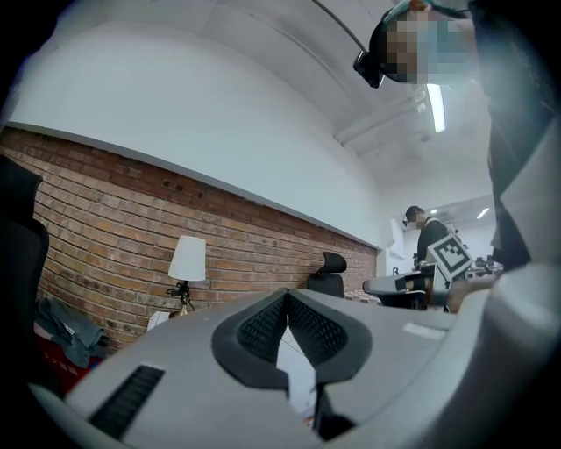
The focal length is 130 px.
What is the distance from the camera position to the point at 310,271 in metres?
1.094

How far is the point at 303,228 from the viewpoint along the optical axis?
1119 mm

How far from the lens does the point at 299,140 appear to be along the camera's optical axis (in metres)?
1.089

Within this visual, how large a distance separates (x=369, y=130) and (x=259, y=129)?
165.7 cm

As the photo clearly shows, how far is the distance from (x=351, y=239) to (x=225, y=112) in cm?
189.6

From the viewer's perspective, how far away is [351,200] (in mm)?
1522

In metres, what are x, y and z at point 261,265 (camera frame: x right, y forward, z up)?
(-0.131, 0.830, -0.265)

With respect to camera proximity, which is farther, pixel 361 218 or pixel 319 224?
pixel 361 218

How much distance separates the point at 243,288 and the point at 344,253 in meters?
1.257

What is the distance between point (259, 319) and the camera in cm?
7.1

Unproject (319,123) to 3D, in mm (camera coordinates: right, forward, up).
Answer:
(490, 1453, 1326)

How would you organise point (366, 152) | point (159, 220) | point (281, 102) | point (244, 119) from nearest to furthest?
1. point (159, 220)
2. point (244, 119)
3. point (281, 102)
4. point (366, 152)

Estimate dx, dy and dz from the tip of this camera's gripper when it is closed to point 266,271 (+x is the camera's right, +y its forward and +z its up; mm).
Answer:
(-108, 736, -259)

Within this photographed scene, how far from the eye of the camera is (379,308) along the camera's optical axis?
0.061 m

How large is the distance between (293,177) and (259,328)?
3.176ft

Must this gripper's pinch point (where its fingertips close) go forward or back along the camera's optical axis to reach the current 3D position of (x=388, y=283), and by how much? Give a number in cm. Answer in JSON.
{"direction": "forward", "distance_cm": 6.4}

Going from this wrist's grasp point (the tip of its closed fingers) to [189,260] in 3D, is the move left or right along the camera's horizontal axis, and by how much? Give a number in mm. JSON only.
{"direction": "left", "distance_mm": 374}

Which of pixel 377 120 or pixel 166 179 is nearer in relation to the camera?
pixel 166 179

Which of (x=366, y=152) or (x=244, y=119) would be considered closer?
(x=244, y=119)

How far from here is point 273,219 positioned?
37.34 inches

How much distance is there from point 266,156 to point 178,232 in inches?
27.32

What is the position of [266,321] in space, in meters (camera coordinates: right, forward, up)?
(-0.010, 0.078, -0.066)

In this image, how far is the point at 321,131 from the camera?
141.0 centimetres

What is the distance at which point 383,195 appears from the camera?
2604 millimetres

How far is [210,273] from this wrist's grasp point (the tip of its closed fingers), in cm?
68.9

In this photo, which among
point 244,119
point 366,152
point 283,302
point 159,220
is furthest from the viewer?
point 366,152

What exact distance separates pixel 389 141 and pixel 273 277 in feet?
9.199
